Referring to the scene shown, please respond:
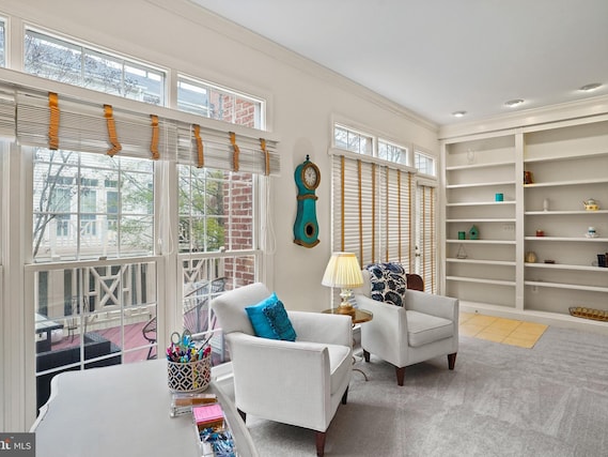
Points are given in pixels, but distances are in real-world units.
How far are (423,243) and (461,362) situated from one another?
7.25 feet

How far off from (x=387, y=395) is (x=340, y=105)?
9.02 feet

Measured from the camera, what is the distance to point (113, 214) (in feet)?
7.36

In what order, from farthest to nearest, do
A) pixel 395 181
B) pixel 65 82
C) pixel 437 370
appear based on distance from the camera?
pixel 395 181 > pixel 437 370 > pixel 65 82

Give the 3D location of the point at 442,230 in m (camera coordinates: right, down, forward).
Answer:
(2.23, 0.03, 5.88)

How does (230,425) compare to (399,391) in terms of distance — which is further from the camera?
(399,391)

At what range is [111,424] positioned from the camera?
1059 mm

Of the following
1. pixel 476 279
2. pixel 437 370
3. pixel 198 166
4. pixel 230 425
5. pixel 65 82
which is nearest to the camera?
pixel 230 425

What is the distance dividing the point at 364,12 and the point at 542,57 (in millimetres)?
1897

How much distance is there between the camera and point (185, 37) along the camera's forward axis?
2.50m

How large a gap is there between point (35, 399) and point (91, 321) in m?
0.45

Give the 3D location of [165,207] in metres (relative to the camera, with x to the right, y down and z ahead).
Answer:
(-0.92, -0.14, 2.42)

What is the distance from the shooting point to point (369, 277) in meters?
3.57

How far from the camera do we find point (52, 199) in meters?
2.02

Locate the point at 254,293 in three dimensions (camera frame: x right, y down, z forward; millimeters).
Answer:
(-351, 466, 2613)

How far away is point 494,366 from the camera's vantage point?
339cm

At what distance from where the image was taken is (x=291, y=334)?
250 centimetres

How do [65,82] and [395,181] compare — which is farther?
[395,181]

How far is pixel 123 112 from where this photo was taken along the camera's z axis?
217cm

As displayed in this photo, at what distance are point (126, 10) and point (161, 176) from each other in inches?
39.6

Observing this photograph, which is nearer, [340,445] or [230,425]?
[230,425]

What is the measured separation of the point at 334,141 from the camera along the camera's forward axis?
149 inches

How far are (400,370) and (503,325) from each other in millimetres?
2604
